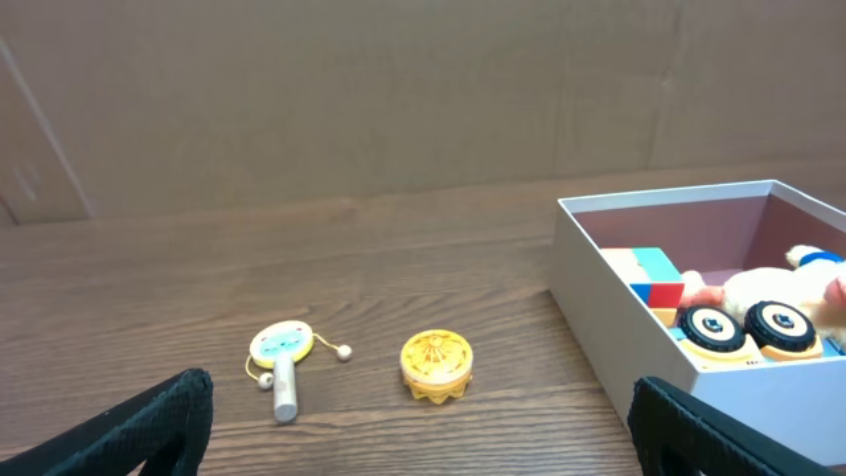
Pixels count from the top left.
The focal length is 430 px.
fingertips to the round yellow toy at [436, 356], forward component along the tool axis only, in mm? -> 168 mm from the fingertips.
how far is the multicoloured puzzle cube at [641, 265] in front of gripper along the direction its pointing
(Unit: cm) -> 22.3 cm ahead.
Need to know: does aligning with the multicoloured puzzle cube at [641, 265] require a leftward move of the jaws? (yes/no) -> no
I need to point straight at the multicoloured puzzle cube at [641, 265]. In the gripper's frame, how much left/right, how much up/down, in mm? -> Move 172 mm to the right and 94 mm down.
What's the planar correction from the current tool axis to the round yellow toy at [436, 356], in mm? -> In the tool frame, pointing the fingers straight at the round yellow toy at [436, 356] calls for a shift of 10 mm to the right and 137 mm down.
